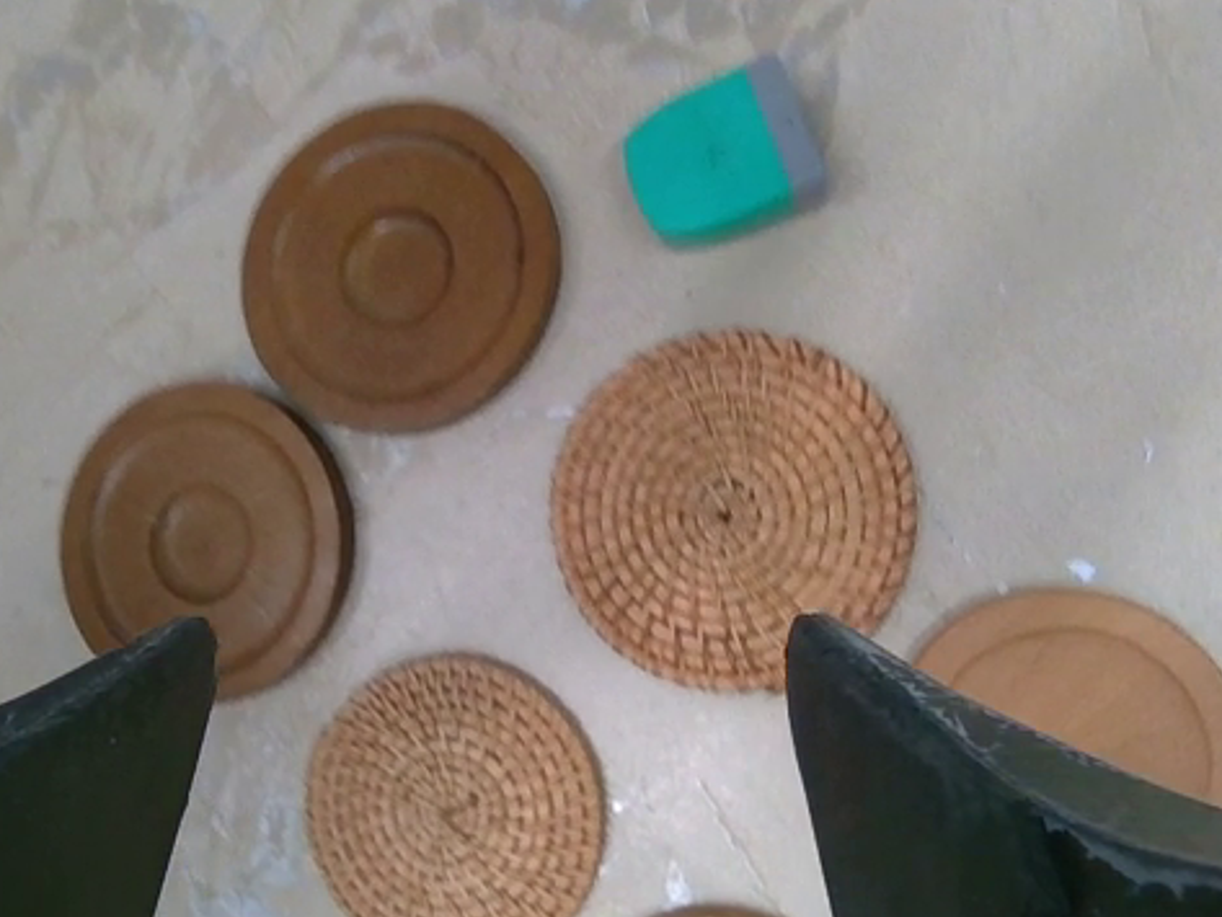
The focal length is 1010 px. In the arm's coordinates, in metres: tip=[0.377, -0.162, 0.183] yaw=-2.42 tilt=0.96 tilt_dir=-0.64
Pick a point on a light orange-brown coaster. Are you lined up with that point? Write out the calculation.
Light orange-brown coaster: at (1094, 670)
Spot straight below the gripper: (676, 606)
Gap right in the image ~ 0.113 m
Gap up in the image ~ -0.017 m
Image right, in the arm's axes = (cos(yaw), sin(yaw)) = (cos(-2.42), sin(-2.42)) = (-0.751, -0.661)
Image up, in the arm's axes = (-sin(yaw), cos(yaw)) = (0.661, -0.751)
Move = gap right * image right + gap up * image up = 0.113 * (-0.751, -0.661) + (-0.017) * (0.661, -0.751) = (-0.096, -0.062) m
New position = tip + move = (0.377, -0.162) + (-0.096, -0.062) = (0.281, -0.224) m
Distance to move = sqrt((-0.096)**2 + (-0.062)**2) = 0.114 m
Lined up (within 0.02 m)? 0.114 >= 0.02, so no
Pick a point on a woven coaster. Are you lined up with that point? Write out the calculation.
Woven coaster: at (732, 481)
Spot straight below the gripper: (676, 606)
Gap right in the image ~ 0.017 m
Gap up in the image ~ 0.037 m
Image right, in the arm's axes = (cos(yaw), sin(yaw)) = (cos(-2.42), sin(-2.42)) = (-0.751, -0.661)
Image up, in the arm's axes = (-sin(yaw), cos(yaw)) = (0.661, -0.751)
Move = gap right * image right + gap up * image up = 0.017 * (-0.751, -0.661) + 0.037 * (0.661, -0.751) = (0.012, -0.039) m
New position = tip + move = (0.377, -0.162) + (0.012, -0.039) = (0.389, -0.201) m
Distance to move = sqrt(0.012**2 + (-0.039)**2) = 0.041 m
Lined up (within 0.02 m)? 0.041 >= 0.02, so no
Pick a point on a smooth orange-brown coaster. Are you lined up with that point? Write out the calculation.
Smooth orange-brown coaster: at (404, 254)
Spot straight below the gripper: (676, 606)
Gap right in the image ~ -0.087 m
Gap up in the image ~ 0.114 m
Image right, in the arm's axes = (cos(yaw), sin(yaw)) = (cos(-2.42), sin(-2.42)) = (-0.751, -0.661)
Image up, in the arm's axes = (-sin(yaw), cos(yaw)) = (0.661, -0.751)
Move = gap right * image right + gap up * image up = -0.087 * (-0.751, -0.661) + 0.114 * (0.661, -0.751) = (0.141, -0.028) m
New position = tip + move = (0.377, -0.162) + (0.141, -0.028) = (0.518, -0.190) m
Distance to move = sqrt(0.141**2 + (-0.028)**2) = 0.144 m
Lined up (within 0.02 m)? 0.144 >= 0.02, so no
